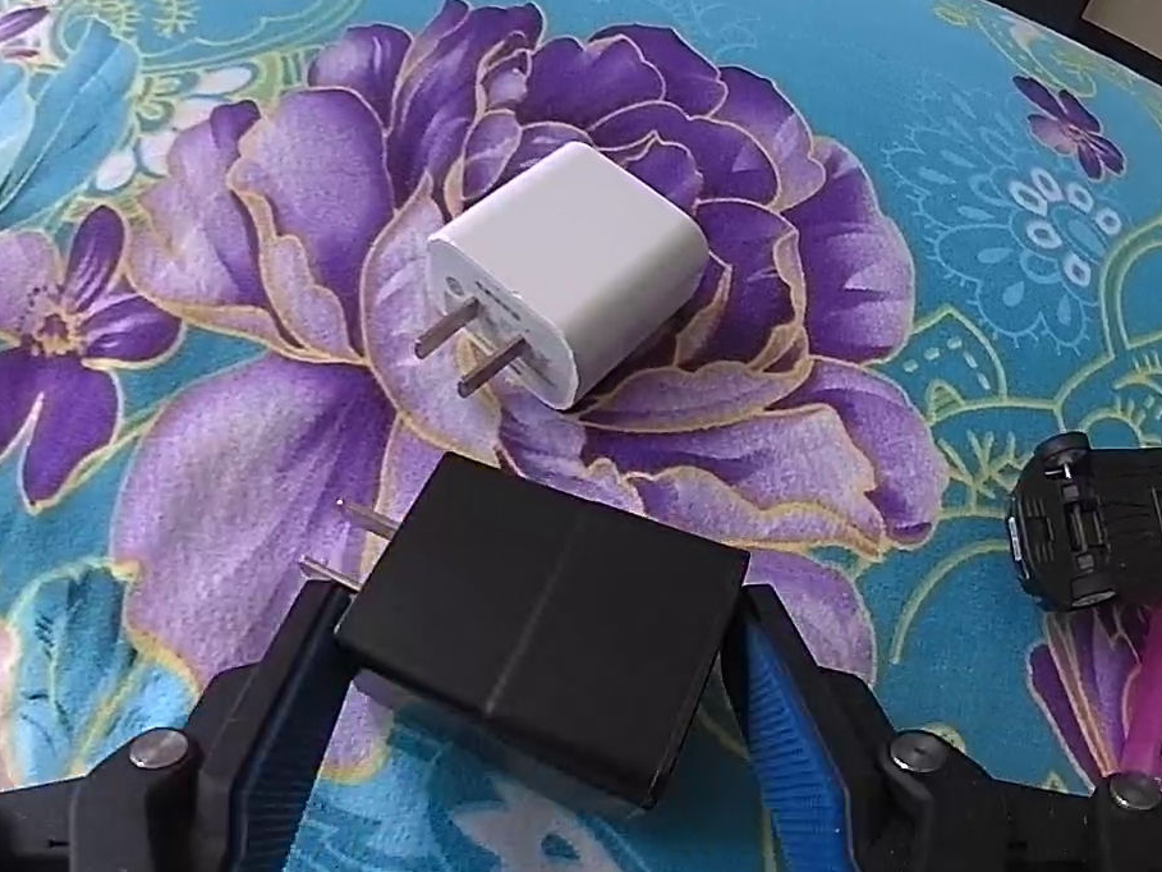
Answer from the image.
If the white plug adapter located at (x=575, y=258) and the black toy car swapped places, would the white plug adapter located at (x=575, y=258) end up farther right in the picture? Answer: yes
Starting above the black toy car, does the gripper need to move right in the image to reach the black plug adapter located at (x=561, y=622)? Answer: no
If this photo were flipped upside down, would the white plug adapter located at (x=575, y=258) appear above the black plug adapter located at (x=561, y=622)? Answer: no
